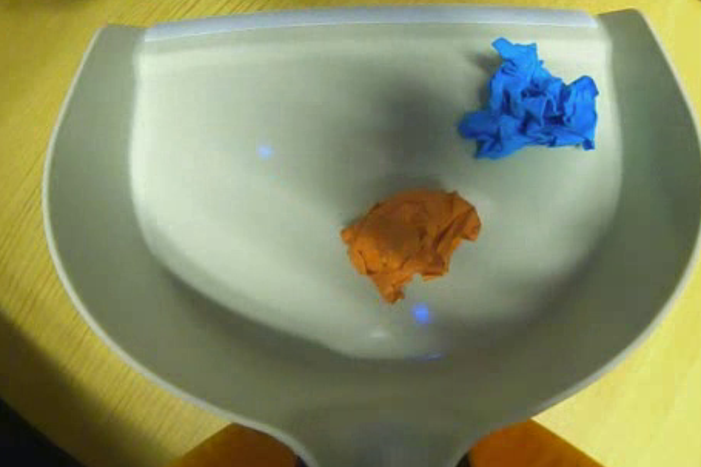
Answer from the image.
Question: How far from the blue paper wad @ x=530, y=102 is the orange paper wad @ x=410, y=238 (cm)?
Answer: Roughly 7.0cm in a straight line.

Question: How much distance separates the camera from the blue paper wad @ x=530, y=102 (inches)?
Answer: Depth: 6.7in.

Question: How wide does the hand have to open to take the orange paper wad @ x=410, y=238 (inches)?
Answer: I'd estimate 1.9in.

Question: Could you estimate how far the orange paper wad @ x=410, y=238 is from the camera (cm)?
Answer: 16.9cm.

